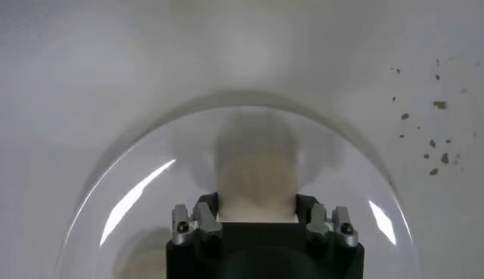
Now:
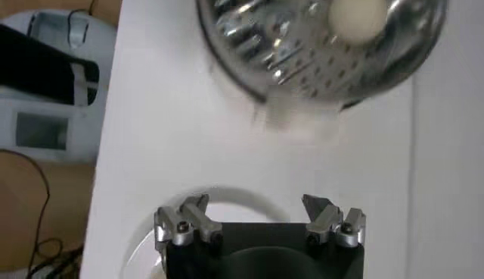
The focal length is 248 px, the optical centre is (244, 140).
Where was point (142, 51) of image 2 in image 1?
out of view
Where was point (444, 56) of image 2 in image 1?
out of view
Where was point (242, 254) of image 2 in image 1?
on the gripper
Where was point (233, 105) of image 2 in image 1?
out of view
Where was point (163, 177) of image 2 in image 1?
[114, 89]
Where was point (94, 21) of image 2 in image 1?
out of view
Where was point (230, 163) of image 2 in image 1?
[229, 48]
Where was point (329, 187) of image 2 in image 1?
[416, 65]
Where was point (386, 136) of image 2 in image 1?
out of view
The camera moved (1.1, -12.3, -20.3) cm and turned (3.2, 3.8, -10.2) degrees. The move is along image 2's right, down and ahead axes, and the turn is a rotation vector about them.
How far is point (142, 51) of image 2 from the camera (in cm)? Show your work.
Match in image 1: out of view, so can't triangulate
Depth ≈ 44.8 cm
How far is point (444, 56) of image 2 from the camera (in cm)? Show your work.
Match in image 1: out of view, so can't triangulate
Depth ≈ 50.8 cm
